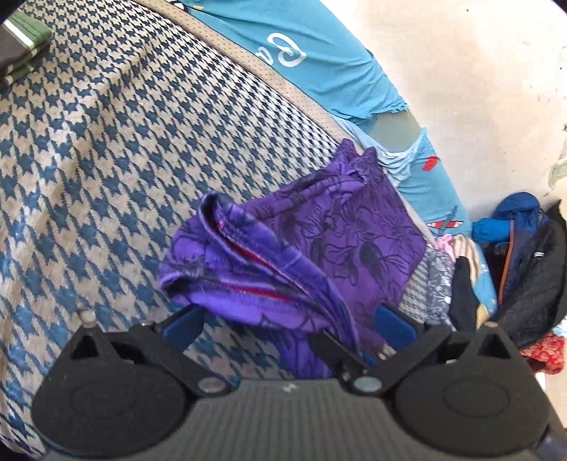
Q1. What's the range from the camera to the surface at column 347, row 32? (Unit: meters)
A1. ~0.375 m.

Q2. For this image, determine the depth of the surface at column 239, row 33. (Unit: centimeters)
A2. ~33.1 cm.

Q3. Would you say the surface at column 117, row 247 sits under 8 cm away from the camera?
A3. No.

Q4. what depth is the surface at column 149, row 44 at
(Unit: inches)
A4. ~8.5 in.

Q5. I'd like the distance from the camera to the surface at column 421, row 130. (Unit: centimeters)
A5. ~56.7 cm.

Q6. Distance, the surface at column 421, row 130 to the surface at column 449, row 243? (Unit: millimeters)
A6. ~462 mm.

